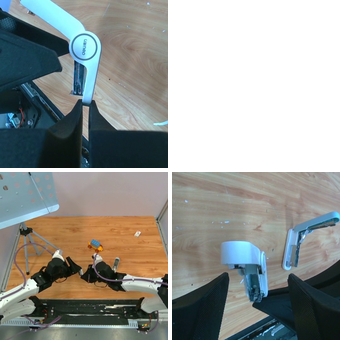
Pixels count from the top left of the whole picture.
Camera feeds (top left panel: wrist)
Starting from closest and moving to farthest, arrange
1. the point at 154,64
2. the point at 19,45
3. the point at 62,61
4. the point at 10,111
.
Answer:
1. the point at 19,45
2. the point at 154,64
3. the point at 62,61
4. the point at 10,111

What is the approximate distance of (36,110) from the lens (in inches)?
14.20

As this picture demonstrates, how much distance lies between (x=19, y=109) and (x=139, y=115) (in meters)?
0.31

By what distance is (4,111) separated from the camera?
14.94 inches

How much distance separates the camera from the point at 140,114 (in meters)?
0.21

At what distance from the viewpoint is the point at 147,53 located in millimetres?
201

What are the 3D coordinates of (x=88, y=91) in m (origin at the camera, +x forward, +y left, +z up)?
(0.128, -0.004, -0.006)

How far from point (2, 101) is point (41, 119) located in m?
0.10

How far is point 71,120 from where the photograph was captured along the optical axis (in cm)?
9.2

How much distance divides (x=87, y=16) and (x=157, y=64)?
15.7 cm

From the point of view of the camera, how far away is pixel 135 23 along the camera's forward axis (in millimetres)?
214

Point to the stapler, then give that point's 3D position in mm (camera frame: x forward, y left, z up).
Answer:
(85,52), at (121, -2, 25)

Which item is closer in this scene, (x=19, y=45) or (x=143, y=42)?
(x=19, y=45)

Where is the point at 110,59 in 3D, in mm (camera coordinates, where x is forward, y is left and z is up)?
(241, -43, 39)

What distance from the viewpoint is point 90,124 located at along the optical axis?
3.41 inches

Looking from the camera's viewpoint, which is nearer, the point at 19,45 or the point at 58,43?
the point at 19,45

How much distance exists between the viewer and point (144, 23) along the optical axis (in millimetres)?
205

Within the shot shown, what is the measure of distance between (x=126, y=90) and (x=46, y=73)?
0.15 meters
